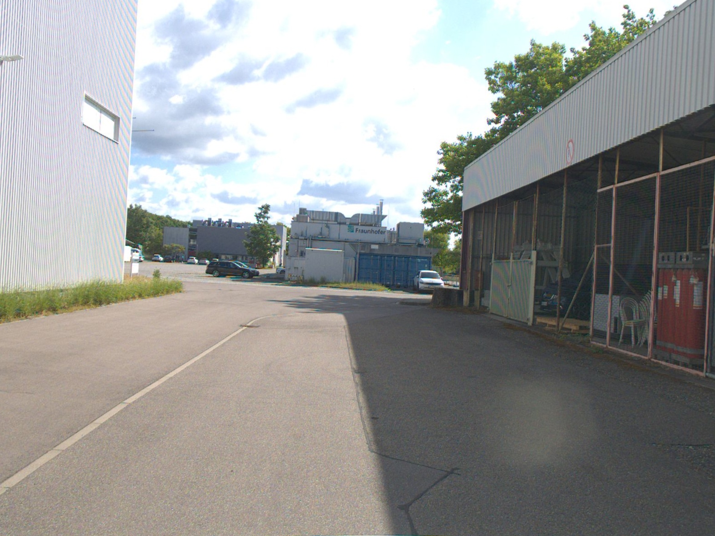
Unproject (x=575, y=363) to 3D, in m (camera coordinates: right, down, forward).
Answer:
(3.76, 1.57, 12.86)

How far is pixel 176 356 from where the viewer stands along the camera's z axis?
12.2 meters

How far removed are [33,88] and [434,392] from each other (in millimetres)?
16931

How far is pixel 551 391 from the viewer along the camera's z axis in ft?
31.3

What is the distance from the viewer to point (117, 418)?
7195 mm

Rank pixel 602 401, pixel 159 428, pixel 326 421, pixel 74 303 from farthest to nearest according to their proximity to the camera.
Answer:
pixel 74 303 > pixel 602 401 > pixel 326 421 > pixel 159 428

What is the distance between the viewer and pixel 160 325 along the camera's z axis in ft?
55.7

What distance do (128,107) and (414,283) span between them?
105 ft

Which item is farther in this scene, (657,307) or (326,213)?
(326,213)

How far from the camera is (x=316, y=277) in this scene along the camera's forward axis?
59.1 metres

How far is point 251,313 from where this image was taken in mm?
23165

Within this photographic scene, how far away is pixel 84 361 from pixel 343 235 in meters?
55.8

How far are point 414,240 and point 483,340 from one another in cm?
4943

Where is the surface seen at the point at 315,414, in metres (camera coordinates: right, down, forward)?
(-0.43, 1.45, 7.60)

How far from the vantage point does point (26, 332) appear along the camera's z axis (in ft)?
44.5

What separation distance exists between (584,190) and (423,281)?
2377 centimetres

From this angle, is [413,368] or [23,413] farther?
[413,368]

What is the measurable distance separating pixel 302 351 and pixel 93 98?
16.8m

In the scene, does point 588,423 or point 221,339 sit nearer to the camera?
point 588,423

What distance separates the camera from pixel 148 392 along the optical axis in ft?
28.3

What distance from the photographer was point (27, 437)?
6262 mm

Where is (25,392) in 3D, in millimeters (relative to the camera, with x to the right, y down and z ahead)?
(-3650, 1308, 8018)

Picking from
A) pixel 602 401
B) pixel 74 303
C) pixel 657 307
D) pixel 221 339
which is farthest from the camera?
pixel 74 303
